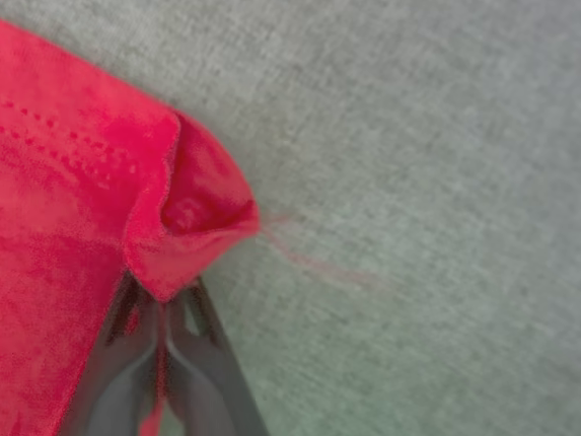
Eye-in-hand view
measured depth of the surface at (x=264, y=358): 91 mm
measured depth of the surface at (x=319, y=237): 90 mm
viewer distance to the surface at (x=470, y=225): 99 mm
